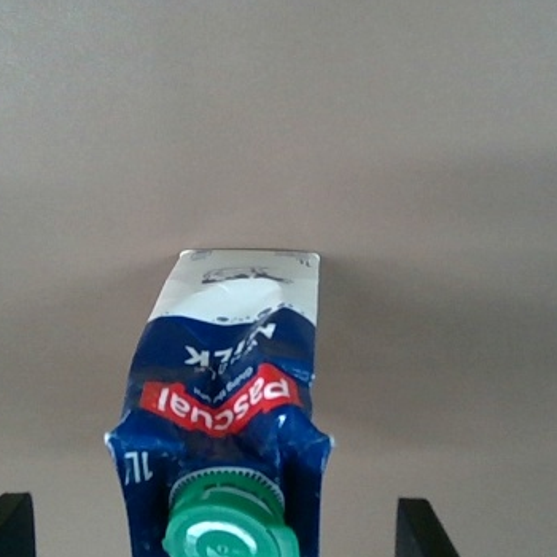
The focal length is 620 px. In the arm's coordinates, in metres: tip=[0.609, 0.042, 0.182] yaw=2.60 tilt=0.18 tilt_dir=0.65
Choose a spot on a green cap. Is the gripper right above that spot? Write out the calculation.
Green cap: pixel (231, 541)
Spot straight below the gripper: (221, 513)
Error right in the picture ~ 0.005 m
Error up in the picture ~ 0.002 m
Picture right, in the arm's axes = (cos(yaw), sin(yaw)) = (cos(2.60), sin(2.60)) = (-0.857, 0.516)
Picture up, in the arm's axes = (-sin(yaw), cos(yaw)) = (-0.516, -0.857)
Move = error right * picture right + error up * picture up = 0.005 * (-0.857, 0.516) + 0.002 * (-0.516, -0.857) = (-0.005, 0.001) m
Target = tip + move = (0.609, 0.042) + (-0.005, 0.001) = (0.604, 0.043) m
Length of the move = sqrt((-0.005)**2 + 0.001**2) = 0.005 m
Lined up (within 0.02 m)? 0.005 < 0.02, so yes
